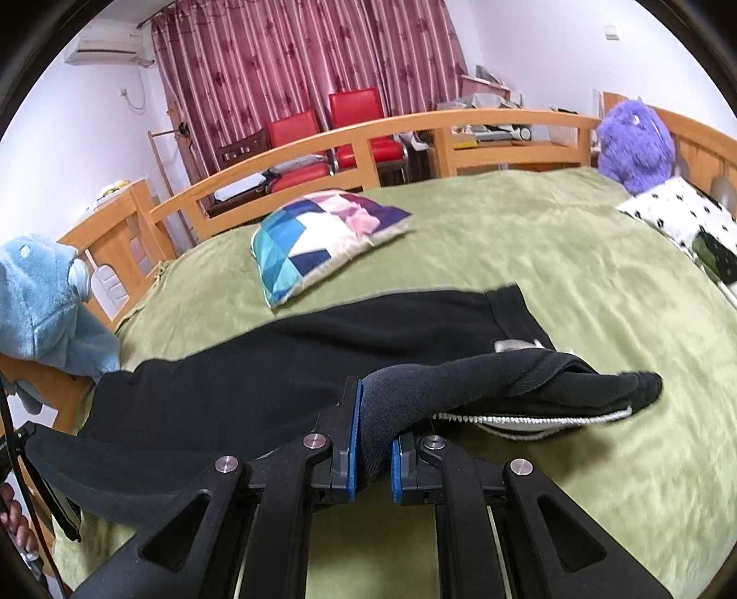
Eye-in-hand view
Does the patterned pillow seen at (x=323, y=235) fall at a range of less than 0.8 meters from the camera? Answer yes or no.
yes
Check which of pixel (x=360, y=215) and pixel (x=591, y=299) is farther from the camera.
pixel (x=360, y=215)
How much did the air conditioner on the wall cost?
The photo doesn't show what the air conditioner cost, so I can't tell.
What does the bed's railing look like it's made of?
The railing looks like it's made of light brown wood.
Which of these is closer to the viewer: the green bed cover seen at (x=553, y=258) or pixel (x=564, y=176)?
the green bed cover seen at (x=553, y=258)
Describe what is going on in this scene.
A black two-jawed gripper is holding part of a dark garment that is spread over a bed in a bedroom. Cushions and plush items are around the bed, and behind it are red chairs and closed patterned curtains. Part of a hand can be seen at the lower left edge.
